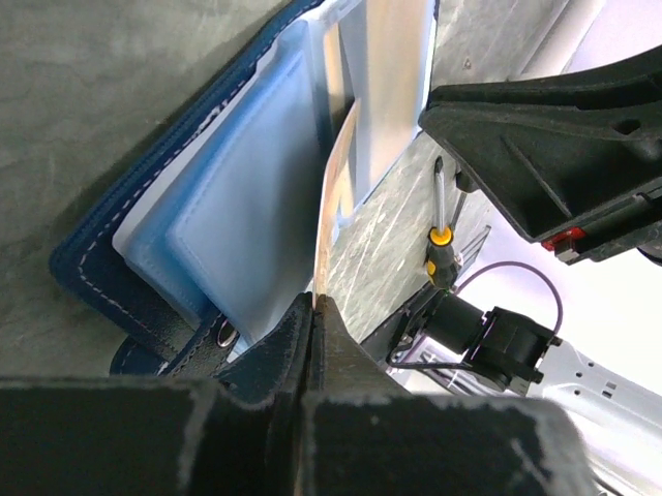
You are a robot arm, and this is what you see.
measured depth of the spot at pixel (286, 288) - 14.2cm
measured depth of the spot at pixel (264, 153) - 11.0cm
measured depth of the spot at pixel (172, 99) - 9.6cm
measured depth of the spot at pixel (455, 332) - 52.2cm
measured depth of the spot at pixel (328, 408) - 3.3cm
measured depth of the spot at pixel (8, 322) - 9.0cm
